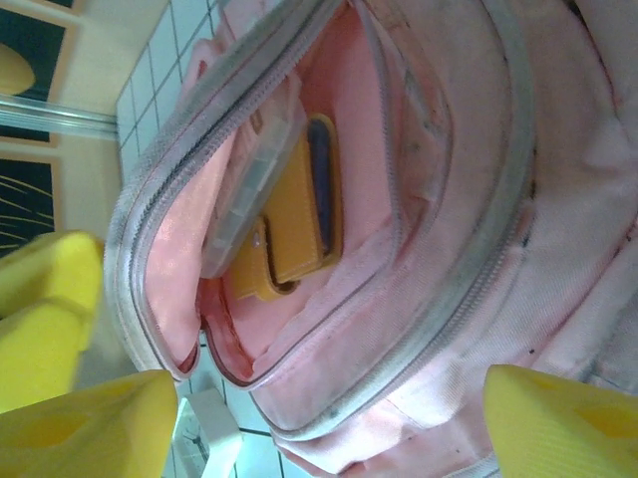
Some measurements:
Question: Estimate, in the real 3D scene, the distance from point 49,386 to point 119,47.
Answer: 689 millimetres

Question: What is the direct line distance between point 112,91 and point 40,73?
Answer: 114 millimetres

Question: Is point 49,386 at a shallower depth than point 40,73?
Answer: Yes

